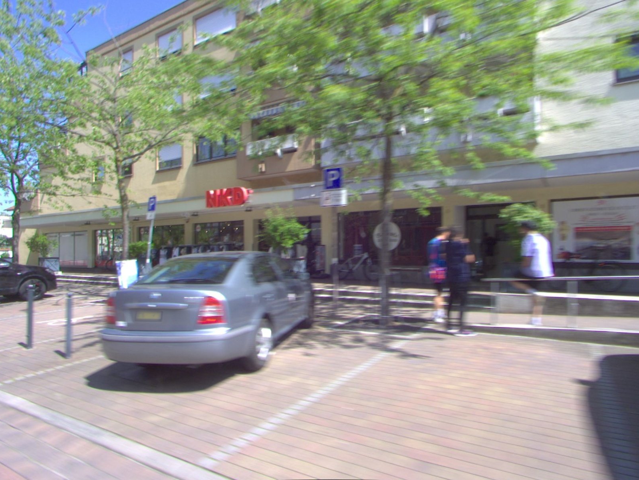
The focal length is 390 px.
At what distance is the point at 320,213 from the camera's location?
14.9 meters

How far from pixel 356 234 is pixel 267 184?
4455 millimetres

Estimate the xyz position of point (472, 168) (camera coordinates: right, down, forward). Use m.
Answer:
(3.86, -1.74, 9.85)

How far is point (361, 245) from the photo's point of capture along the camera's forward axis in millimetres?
14177

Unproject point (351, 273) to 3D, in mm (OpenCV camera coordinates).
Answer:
(1111, 1092, 13445)

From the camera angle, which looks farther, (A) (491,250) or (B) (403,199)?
(A) (491,250)

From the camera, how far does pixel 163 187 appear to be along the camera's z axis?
66.1 ft

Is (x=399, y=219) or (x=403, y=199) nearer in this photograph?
(x=403, y=199)

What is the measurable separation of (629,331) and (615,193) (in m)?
6.09

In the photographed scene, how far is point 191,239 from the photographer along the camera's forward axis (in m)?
18.9

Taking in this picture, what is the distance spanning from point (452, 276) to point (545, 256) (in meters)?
1.44

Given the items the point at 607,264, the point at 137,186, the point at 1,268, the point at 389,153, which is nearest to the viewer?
the point at 389,153

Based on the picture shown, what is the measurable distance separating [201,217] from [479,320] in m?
14.2

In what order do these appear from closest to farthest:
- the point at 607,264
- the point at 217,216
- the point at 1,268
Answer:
the point at 607,264 → the point at 1,268 → the point at 217,216

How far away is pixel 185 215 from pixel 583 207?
592 inches

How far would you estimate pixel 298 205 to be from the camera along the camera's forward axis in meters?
14.9

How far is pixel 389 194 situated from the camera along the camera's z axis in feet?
24.0

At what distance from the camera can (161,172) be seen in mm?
20314

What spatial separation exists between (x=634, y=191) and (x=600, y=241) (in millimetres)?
1389

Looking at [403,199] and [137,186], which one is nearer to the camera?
[403,199]

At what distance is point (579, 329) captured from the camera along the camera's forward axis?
6265 millimetres

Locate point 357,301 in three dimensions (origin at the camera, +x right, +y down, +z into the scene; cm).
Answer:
(99, 153, 1013)

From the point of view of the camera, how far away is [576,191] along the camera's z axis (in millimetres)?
10392
